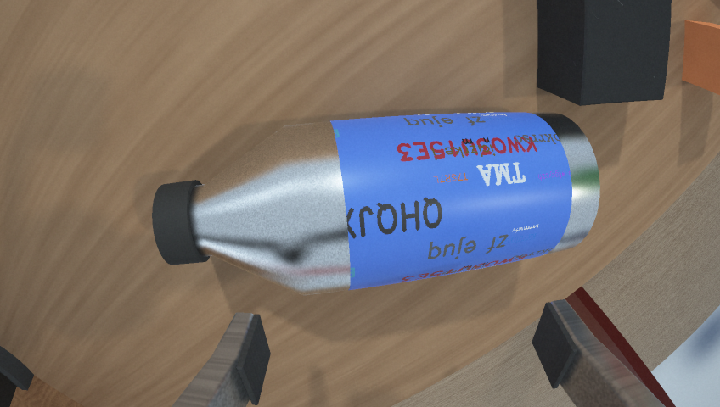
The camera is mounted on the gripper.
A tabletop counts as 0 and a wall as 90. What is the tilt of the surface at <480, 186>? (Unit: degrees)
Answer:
31
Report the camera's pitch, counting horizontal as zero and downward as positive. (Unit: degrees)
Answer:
58
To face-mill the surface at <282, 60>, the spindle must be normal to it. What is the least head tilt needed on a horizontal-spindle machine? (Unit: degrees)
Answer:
90
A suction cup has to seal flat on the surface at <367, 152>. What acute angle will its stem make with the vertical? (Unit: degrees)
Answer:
59
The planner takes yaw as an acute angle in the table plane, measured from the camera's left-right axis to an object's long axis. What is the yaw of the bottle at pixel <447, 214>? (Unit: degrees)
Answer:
1
